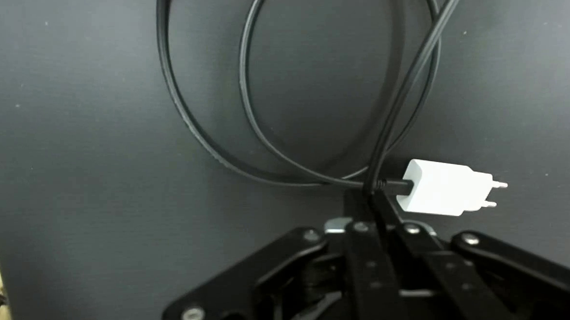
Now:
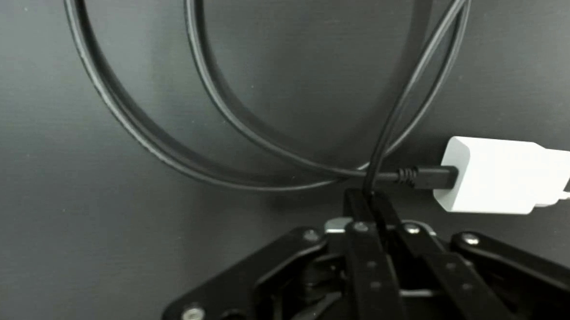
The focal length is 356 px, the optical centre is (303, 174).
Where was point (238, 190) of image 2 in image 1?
[257, 190]
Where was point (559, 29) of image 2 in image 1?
[486, 90]
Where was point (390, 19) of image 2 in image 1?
[371, 79]
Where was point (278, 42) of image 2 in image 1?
[293, 92]
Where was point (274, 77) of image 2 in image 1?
[288, 115]
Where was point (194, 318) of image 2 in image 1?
on the gripper
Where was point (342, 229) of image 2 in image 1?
on the gripper
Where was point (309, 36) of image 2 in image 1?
[314, 89]
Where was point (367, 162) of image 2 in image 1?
[349, 174]
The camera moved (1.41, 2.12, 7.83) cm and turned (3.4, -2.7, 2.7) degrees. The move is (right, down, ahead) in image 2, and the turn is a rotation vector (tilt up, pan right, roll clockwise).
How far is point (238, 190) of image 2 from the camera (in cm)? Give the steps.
Match in image 1: (257, 190)
Lens distortion: small
With the camera's turn undone = (257, 190) rotated by (-3.4, 2.7, -2.7) degrees = (275, 213)
Shift in x = 275 - 238 = 37 px
Pixels from centre = 275 - 303 = -28 px
Depth = (focal length * move right - pixels from centre * move ahead) / shift = (356 * 1.41 - (-28) * 7.83) / 37 = (501.96 - (-219.24)) / 37 = 721.2 / 37 = 19.5 cm
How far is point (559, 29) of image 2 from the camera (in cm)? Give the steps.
Match in image 1: (486, 90)
Lens distortion: small
With the camera's turn undone = (486, 90) rotated by (-3.4, 2.7, -2.7) degrees = (501, 101)
Shift in y = 101 - 29 = 72 px
Pixels from centre = 101 - 174 = -73 px
Depth = (focal length * move down - pixels from centre * move ahead) / shift = (356 * 2.12 - (-73) * 7.83) / 72 = (754.72 - (-571.59)) / 72 = 1326.31 / 72 = 18.4 cm
